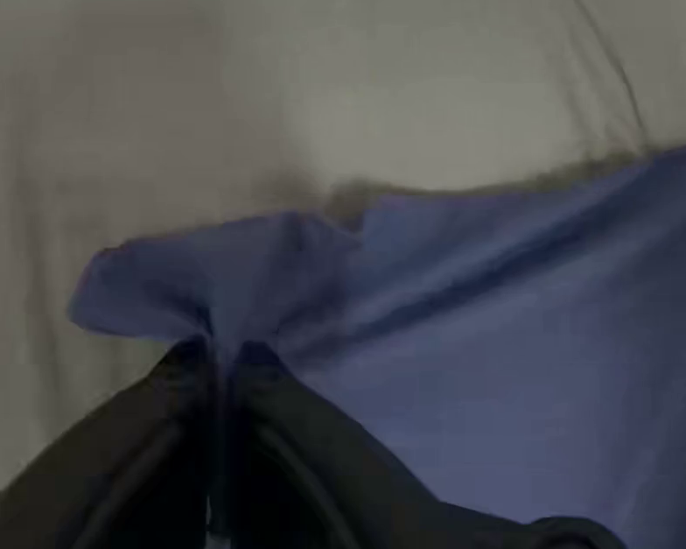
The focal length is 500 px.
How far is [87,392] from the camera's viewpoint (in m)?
0.12

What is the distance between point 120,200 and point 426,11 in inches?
4.57

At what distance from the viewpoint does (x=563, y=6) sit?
0.17m

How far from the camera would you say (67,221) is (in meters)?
0.12

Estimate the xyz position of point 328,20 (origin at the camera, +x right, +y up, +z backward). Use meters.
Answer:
(-0.002, 0.077, -0.140)

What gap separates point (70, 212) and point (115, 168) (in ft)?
0.06

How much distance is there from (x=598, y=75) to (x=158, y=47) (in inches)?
6.40

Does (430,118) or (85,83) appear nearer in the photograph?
(85,83)

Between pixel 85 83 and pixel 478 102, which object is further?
pixel 478 102

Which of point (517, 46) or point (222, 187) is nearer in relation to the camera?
point (222, 187)

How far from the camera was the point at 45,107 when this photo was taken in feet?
0.38

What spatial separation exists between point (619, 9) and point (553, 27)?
0.166 feet

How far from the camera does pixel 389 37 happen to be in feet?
0.48

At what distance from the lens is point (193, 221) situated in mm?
126

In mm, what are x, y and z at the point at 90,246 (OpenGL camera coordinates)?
(-65, 5, -118)

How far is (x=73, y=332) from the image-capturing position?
118 millimetres

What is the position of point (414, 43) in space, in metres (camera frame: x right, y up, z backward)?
(0.025, 0.072, -0.148)

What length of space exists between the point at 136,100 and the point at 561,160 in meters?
0.14

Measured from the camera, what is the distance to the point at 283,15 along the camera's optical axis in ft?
0.45

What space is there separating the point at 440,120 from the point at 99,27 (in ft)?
0.36

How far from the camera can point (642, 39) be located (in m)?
0.18
